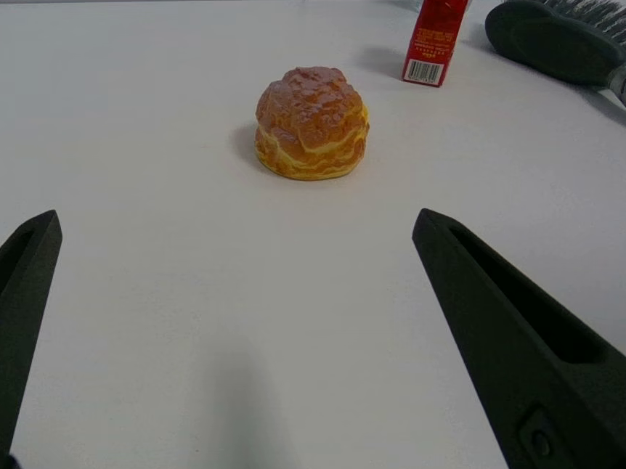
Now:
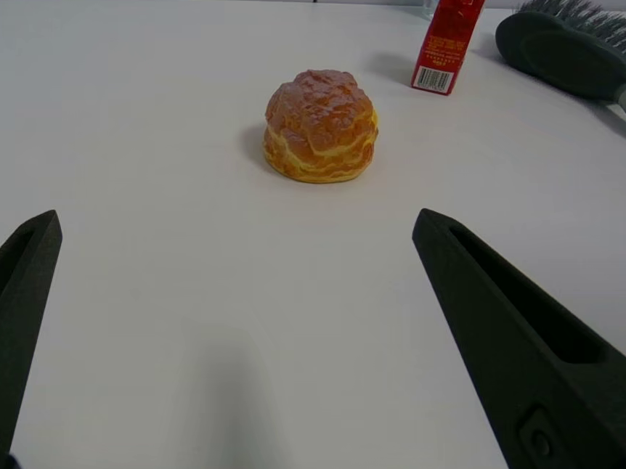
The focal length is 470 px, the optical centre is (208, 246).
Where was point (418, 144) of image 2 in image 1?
[410, 137]
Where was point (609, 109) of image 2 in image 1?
[601, 94]
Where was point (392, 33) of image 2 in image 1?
[381, 26]
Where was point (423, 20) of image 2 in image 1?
[412, 13]
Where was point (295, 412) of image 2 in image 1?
[293, 410]
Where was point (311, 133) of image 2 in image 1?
[302, 130]
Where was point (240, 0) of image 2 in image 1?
[228, 0]
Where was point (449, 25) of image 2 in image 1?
[437, 17]
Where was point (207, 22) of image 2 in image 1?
[196, 23]
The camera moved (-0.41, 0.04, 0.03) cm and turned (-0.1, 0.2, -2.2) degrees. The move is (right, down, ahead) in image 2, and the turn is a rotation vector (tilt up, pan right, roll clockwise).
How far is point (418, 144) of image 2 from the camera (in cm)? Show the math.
Match in image 1: (410, 137)
Lens distortion: small
With the camera's turn undone = (410, 137) rotated by (0.1, -0.2, 2.2) degrees = (412, 144)
Shift in x = 412 - 418 = -6 px, too small to triangulate
Depth ~ 34.5 cm
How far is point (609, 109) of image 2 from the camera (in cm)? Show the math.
Match in image 1: (601, 94)
Lens distortion: small
With the camera's turn undone = (601, 94) rotated by (0.1, -0.2, 2.2) degrees = (604, 109)
Shift in x = 604 - 609 = -5 px, too small to triangulate
Depth ~ 39.3 cm
